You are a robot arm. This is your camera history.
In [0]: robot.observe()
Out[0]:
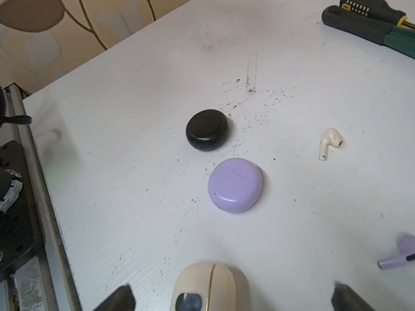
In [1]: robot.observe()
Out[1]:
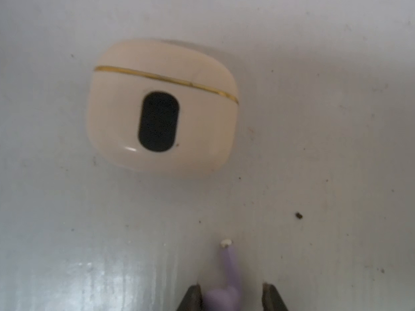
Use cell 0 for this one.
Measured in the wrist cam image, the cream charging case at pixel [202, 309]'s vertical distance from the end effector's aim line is 0.047 meters down.
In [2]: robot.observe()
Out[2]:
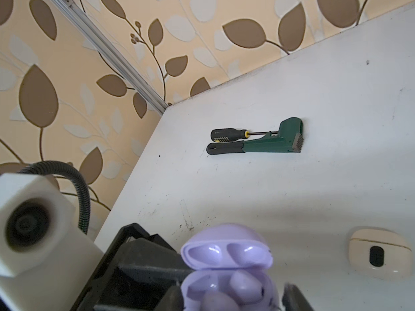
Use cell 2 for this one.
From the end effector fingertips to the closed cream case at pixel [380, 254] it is 0.198 meters.
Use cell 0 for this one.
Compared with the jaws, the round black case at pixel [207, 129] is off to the left.
